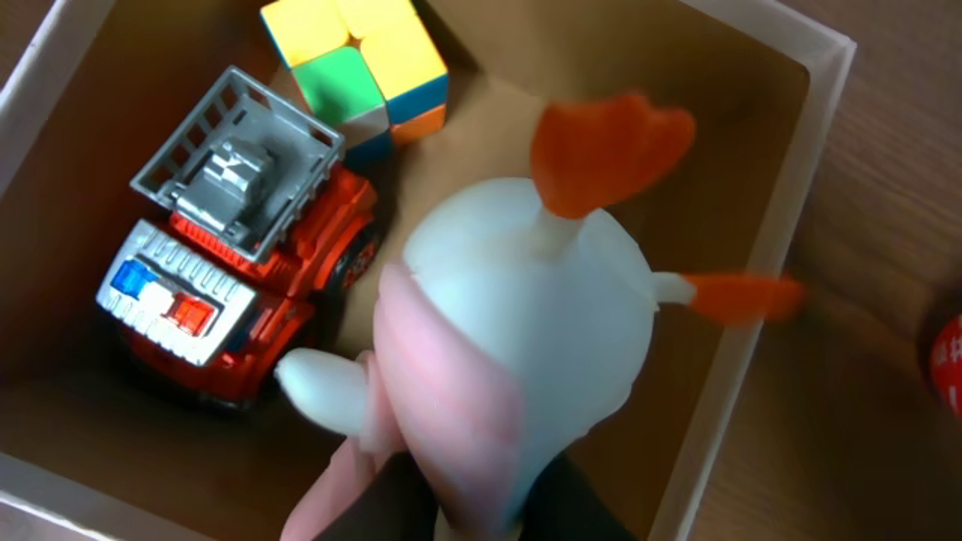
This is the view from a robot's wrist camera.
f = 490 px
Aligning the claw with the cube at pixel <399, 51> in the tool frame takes 3 centimeters left and 7 centimeters up.
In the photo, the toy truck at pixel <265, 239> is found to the left of the gripper.
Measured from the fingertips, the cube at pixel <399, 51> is 13 centimeters away.
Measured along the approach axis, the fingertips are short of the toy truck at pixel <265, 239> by 5 centimeters.
